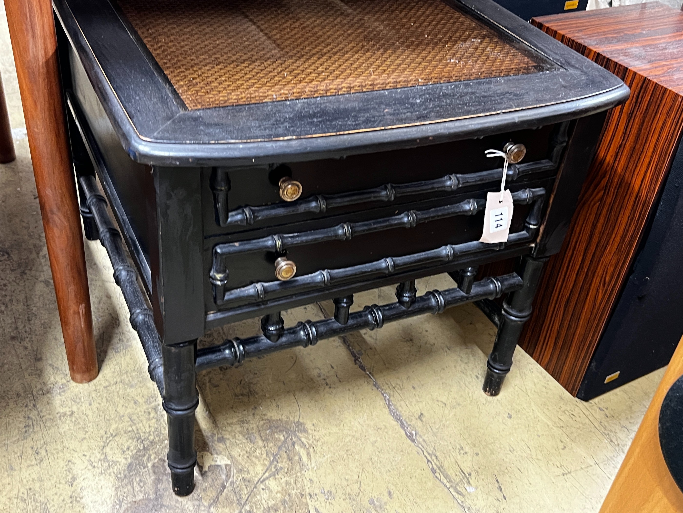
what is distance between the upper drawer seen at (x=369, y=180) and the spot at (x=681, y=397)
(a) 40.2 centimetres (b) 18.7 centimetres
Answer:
a
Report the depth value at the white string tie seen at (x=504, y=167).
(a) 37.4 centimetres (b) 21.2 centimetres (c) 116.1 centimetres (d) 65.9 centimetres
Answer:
c
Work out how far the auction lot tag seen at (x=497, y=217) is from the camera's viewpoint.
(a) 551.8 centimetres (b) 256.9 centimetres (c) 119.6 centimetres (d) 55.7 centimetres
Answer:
c
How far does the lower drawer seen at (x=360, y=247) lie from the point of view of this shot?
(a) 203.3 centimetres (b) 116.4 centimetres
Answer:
b
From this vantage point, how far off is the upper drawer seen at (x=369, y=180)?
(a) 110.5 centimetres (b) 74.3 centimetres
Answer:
a
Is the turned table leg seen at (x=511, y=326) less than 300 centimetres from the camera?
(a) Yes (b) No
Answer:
a
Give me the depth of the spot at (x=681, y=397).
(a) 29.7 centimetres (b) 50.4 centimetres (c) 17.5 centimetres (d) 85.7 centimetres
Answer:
d
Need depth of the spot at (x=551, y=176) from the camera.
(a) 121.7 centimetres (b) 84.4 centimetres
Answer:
a
